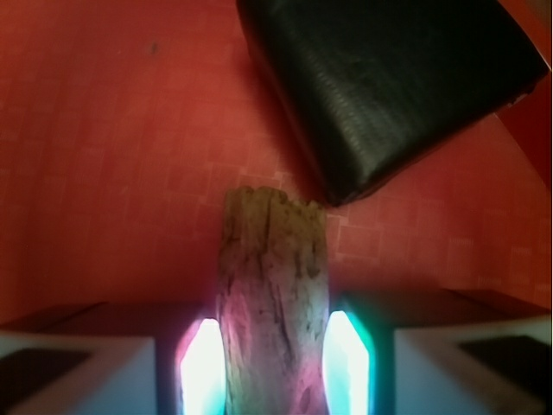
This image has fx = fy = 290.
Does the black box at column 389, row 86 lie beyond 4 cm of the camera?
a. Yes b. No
a.

